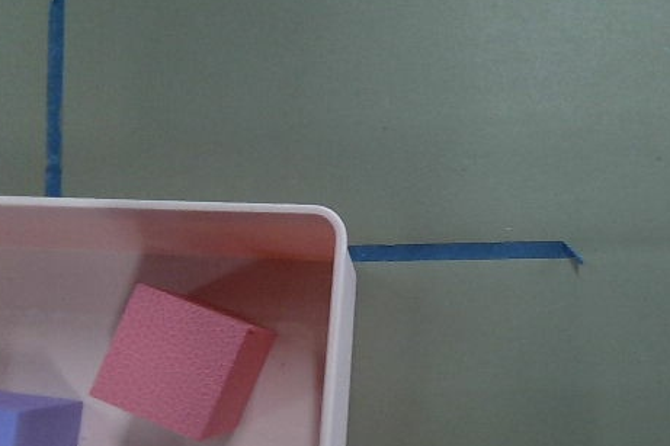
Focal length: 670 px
Is the right half of the image free of the red block near (182, 363)? yes
If the hand sits mid-frame, which side of it, left or right, has more room to spare because of the red block near (182, 363)? right
